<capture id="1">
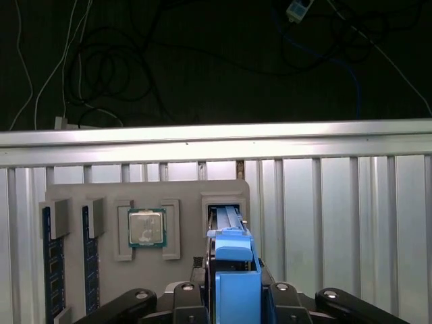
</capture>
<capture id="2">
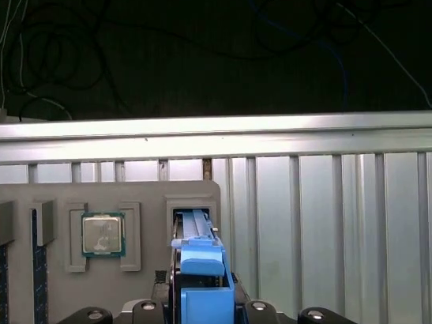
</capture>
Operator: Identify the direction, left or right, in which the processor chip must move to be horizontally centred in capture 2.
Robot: right
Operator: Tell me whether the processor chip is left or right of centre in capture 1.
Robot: left
